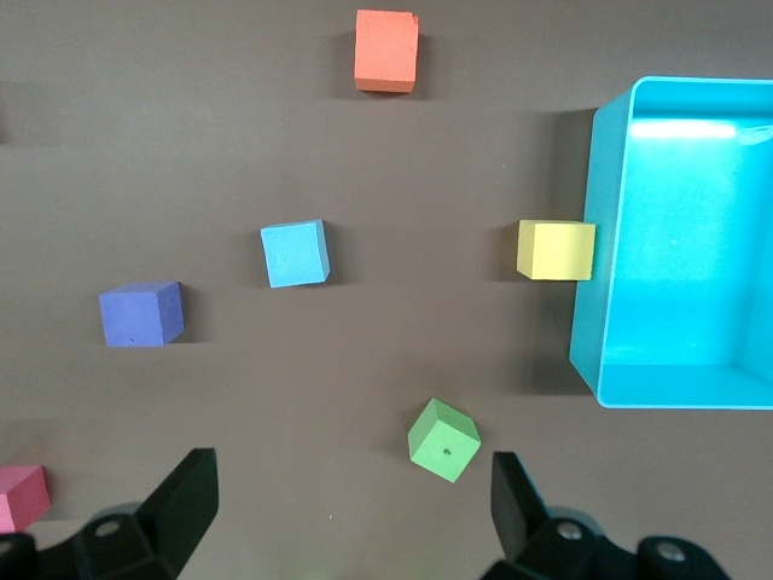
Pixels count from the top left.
Compute the up-down displacement of the light-blue block @ (x=294, y=247) from the gripper's pointing axis in the tool frame. Give it in inches. Roughly is fine.

Up 3 inches

Q: lateral offset of the light-blue block @ (x=294, y=247) from the end effector's fingertips. Give it in inches. Roughly is fine.

Left 3 inches

remaining TCP advance to the light-blue block @ (x=294, y=247)? Give it in inches. Roughly is fine.

13 inches

